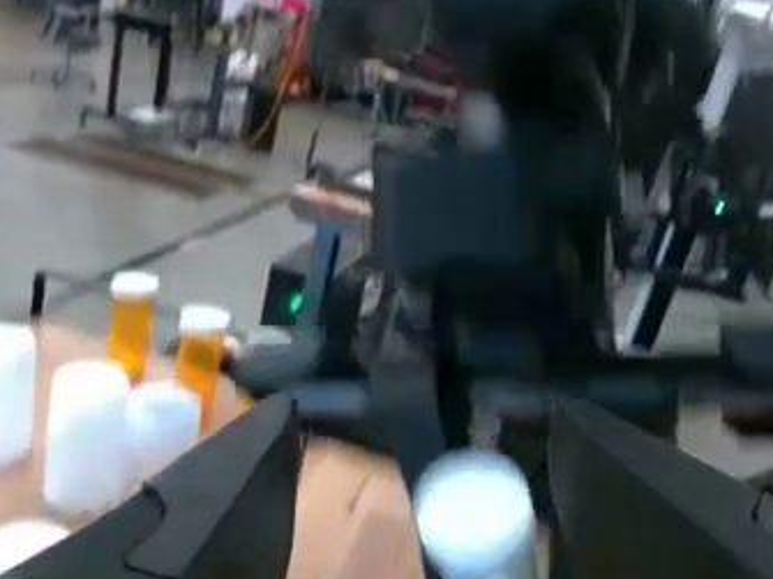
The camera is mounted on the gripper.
- What's the offset between my fingertips and the capped bottle at pixel (474, 554), per axis of my own frame (m)?
- 0.014 meters right, then 0.060 meters down, then 0.048 meters forward.
